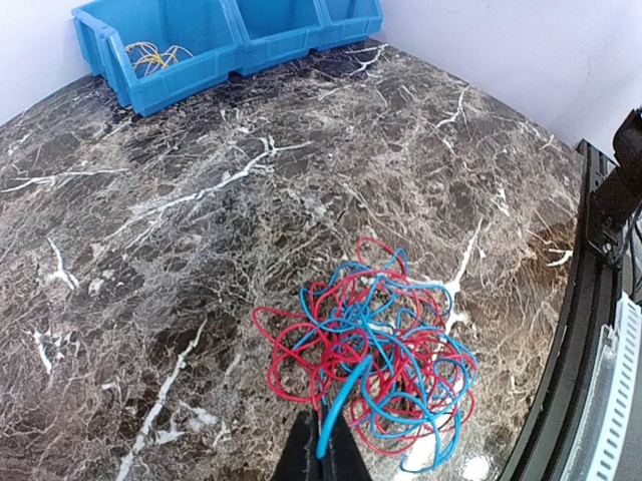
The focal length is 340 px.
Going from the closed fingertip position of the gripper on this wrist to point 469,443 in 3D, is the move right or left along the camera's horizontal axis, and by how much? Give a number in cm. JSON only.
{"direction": "right", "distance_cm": 10.9}

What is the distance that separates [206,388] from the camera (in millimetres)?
205

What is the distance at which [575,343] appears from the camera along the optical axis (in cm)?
24.8

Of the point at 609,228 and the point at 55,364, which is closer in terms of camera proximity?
the point at 55,364

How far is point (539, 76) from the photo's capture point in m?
0.479

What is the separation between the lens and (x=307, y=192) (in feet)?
1.030

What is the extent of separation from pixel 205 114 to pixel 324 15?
9.62 inches

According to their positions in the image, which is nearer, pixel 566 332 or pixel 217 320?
pixel 217 320

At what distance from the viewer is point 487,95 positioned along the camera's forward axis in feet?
1.637

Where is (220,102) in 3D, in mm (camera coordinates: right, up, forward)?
(-113, 171, 388)

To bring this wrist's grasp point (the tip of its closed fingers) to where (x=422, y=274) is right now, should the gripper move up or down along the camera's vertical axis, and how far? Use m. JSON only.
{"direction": "up", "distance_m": 0.027}

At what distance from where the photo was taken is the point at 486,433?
0.660 ft

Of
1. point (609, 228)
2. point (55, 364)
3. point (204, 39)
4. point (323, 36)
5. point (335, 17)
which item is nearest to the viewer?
point (55, 364)

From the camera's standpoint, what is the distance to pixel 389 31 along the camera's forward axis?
0.609m

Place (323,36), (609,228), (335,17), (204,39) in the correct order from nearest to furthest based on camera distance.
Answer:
(609,228) < (204,39) < (323,36) < (335,17)

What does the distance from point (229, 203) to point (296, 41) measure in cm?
28.8

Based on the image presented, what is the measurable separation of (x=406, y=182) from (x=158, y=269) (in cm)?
24.6

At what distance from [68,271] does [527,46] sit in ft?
2.382

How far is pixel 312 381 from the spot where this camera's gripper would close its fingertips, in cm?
12.9

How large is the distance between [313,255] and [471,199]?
18.7 centimetres

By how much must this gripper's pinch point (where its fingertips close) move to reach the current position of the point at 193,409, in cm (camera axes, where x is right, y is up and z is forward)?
(-8.0, -5.4, 10.4)

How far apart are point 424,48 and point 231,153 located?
497 millimetres

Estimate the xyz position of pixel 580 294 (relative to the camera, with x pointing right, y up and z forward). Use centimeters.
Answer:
(27.9, -5.4, 28.1)

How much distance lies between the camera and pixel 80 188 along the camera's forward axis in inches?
11.38

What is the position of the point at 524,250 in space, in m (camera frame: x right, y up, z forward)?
(0.215, -0.008, 0.305)

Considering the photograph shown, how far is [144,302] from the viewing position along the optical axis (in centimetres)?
23.4

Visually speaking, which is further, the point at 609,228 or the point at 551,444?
the point at 609,228
